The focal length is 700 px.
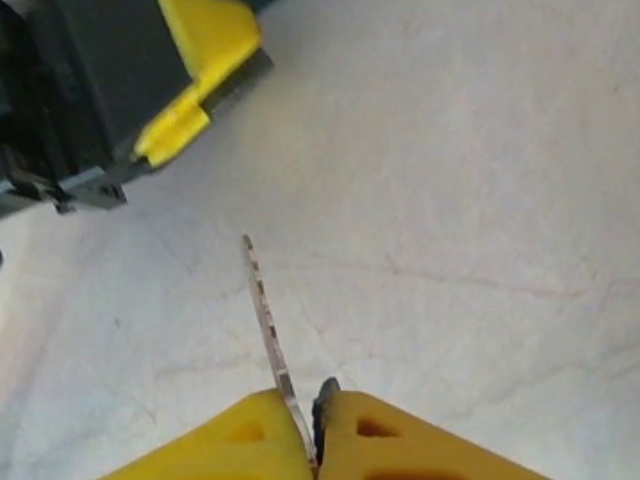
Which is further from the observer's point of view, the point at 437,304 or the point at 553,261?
the point at 437,304

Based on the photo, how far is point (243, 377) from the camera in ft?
0.911

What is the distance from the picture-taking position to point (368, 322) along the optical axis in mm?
238

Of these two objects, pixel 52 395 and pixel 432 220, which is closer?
pixel 432 220

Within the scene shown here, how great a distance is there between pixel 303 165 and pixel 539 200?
0.319 feet

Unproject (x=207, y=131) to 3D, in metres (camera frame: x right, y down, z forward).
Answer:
(-0.050, -0.049, 0.311)

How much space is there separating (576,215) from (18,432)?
1.138 ft

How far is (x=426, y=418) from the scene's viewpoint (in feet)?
0.715

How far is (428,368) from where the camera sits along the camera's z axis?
0.219 m

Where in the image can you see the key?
[270,322]

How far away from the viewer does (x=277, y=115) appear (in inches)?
11.00

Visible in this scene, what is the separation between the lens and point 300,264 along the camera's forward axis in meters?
0.262

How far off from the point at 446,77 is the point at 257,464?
17.4cm

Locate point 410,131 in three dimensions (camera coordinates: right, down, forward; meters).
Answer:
(0.030, -0.036, 0.232)

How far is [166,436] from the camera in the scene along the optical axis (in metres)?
0.308

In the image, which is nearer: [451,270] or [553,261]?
[553,261]

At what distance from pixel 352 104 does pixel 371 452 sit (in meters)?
0.189

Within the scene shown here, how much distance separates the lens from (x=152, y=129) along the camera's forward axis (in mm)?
232
